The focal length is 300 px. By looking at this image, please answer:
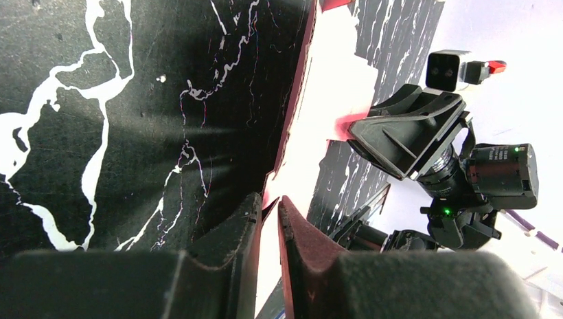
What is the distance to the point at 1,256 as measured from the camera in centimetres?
9.3

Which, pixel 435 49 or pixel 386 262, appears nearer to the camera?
pixel 386 262

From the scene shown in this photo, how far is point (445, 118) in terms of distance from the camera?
0.961 feet

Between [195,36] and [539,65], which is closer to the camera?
[195,36]

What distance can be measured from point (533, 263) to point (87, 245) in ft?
1.63

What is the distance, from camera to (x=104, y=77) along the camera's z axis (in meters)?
0.10

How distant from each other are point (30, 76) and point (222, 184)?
0.367ft

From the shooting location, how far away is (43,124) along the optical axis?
9.1cm

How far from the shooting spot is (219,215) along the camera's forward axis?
0.19 metres

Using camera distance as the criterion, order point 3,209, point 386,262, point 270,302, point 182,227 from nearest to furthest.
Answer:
point 386,262 < point 3,209 < point 182,227 < point 270,302

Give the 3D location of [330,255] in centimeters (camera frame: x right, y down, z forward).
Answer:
(1.2, 2.4, 7.3)

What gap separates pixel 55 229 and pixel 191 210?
0.07 metres

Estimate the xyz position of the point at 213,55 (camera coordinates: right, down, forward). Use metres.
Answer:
(-0.033, -0.050, 0.143)

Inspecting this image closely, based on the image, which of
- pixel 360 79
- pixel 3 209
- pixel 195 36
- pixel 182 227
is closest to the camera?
pixel 3 209

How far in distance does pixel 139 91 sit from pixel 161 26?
0.089 ft

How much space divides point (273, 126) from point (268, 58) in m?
0.05

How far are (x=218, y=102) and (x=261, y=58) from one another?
0.04 meters

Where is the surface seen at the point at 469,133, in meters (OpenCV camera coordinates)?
(0.217, -0.030, 0.346)

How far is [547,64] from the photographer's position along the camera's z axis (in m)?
0.60

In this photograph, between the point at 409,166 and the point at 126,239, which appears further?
the point at 409,166

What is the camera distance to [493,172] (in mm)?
326

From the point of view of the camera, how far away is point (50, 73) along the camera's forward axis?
0.09 meters

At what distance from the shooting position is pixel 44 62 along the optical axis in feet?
0.28
